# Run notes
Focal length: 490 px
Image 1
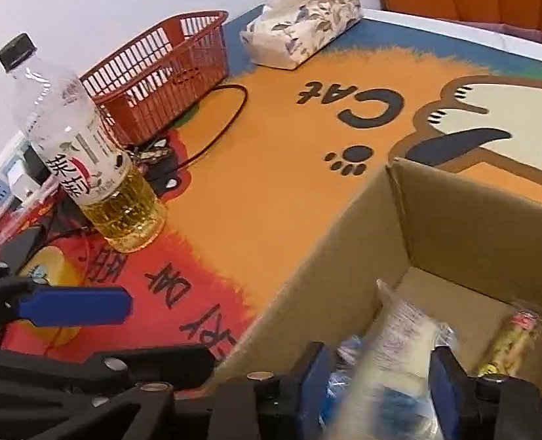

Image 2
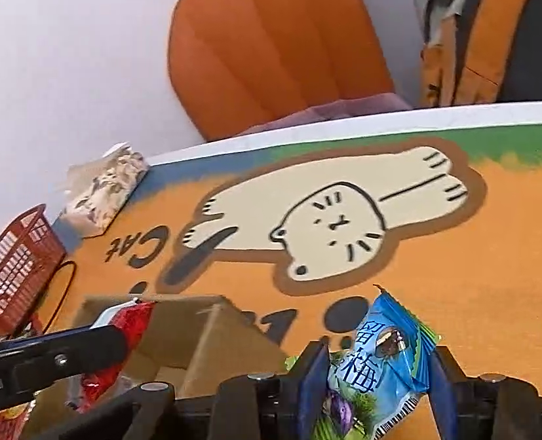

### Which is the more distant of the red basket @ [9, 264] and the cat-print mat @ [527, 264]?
the red basket

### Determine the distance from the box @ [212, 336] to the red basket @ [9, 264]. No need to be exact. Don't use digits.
twenty-one inches

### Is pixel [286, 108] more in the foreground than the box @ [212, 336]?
nope

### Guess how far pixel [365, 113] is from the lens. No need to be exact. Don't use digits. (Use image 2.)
forty inches

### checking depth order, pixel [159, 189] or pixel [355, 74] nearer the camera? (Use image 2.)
pixel [159, 189]

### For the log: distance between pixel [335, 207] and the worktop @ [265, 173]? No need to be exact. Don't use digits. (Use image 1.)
four inches

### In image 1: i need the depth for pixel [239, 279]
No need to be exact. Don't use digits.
fifteen inches

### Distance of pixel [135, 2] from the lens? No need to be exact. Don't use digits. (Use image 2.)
forty inches

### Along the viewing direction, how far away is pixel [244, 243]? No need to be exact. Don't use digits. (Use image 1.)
sixteen inches

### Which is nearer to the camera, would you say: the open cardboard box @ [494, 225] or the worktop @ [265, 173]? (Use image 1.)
the open cardboard box

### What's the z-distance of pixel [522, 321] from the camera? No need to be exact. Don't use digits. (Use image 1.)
ten inches

